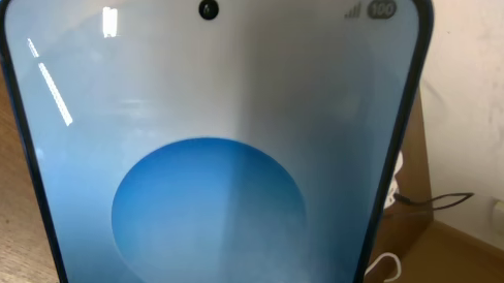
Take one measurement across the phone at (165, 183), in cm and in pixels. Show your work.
Physical size ~ 7.5 cm
Edges: (34, 183), (388, 183)
Apparent size = 388 - 34 = 354 px
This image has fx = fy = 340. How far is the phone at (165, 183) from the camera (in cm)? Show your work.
Distance from the camera = focal length * physical size / apparent size = 340 * 7.5 / 354 = 7.2 cm
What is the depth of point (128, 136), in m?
0.07
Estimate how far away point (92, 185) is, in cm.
7.2
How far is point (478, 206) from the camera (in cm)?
76.6
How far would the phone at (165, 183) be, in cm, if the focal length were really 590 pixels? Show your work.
Distance from the camera = focal length * physical size / apparent size = 590 * 7.5 / 354 = 12.5 cm
